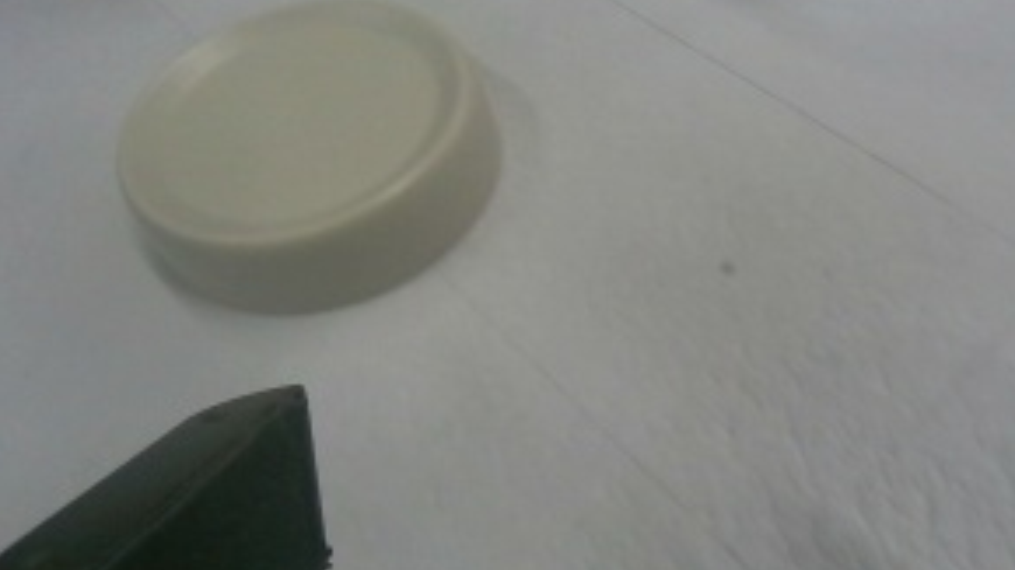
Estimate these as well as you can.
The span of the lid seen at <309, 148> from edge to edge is 7.6 cm.
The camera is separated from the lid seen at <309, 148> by 16.6 cm.
